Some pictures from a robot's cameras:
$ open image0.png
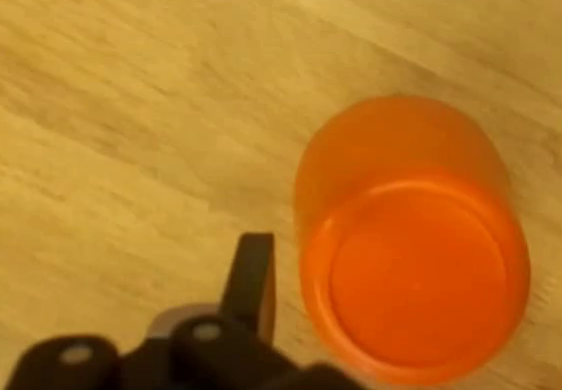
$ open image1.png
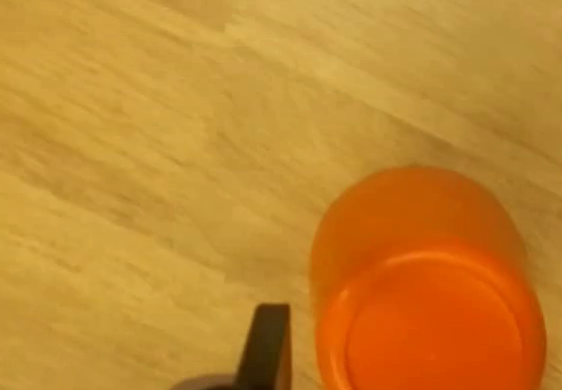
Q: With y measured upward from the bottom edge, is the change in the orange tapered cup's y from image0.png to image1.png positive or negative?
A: Negative.
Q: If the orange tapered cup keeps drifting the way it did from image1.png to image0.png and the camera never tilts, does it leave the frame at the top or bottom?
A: Top.
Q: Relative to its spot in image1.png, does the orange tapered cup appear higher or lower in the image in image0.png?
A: Higher.
